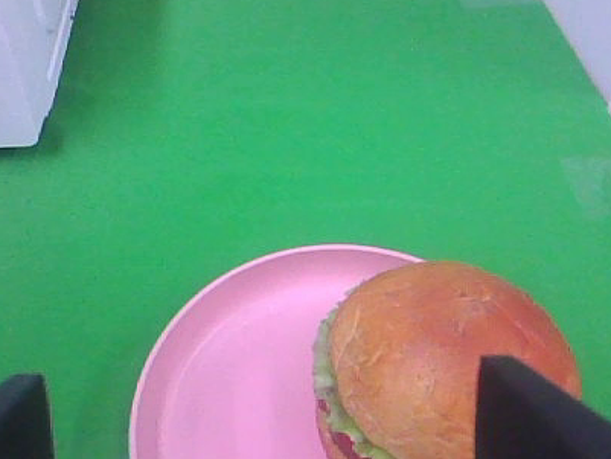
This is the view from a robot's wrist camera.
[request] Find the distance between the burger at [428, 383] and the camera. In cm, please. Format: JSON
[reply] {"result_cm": 31.0}
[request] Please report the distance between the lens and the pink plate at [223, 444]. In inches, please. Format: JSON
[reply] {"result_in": 15.3}
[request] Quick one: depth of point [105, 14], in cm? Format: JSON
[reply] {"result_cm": 64.1}
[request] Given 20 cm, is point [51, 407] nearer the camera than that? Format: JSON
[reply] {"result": false}
